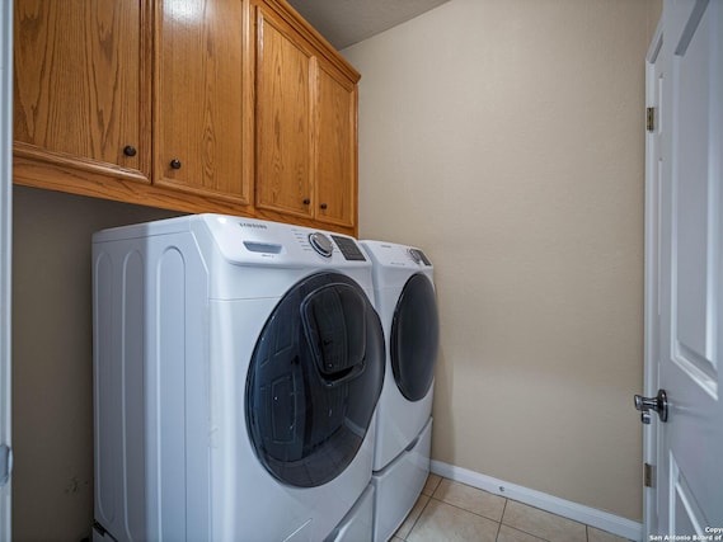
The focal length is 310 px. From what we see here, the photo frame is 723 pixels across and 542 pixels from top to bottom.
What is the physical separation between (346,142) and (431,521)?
2008 mm

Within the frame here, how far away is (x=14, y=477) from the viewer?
94 centimetres

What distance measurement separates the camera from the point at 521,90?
155 cm

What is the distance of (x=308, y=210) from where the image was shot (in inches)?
60.9

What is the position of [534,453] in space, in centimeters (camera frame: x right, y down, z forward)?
(84, 90, 155)

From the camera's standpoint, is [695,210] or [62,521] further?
[62,521]

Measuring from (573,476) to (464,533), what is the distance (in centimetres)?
57

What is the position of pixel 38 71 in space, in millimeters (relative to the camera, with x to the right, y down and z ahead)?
(-764, -471, 708)

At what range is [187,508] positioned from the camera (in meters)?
0.73

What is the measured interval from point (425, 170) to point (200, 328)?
59.5 inches

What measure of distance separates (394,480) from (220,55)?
1.77 metres

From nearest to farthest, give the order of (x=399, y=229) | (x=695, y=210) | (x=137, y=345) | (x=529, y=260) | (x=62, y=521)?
(x=695, y=210) < (x=137, y=345) < (x=62, y=521) < (x=529, y=260) < (x=399, y=229)

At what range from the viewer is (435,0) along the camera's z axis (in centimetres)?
168

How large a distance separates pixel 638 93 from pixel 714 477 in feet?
4.90

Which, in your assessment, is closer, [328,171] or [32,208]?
[32,208]

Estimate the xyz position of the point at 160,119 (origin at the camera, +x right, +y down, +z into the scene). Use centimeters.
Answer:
(-62, -47, 94)

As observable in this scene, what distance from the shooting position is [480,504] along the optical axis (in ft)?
5.05

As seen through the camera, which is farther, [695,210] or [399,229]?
[399,229]

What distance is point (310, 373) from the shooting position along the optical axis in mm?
800

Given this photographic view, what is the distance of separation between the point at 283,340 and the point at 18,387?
0.94 meters

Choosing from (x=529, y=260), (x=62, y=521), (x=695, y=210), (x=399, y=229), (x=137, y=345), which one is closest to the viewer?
(x=695, y=210)

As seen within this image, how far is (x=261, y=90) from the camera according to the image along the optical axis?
1.27 meters

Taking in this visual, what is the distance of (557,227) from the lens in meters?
1.50
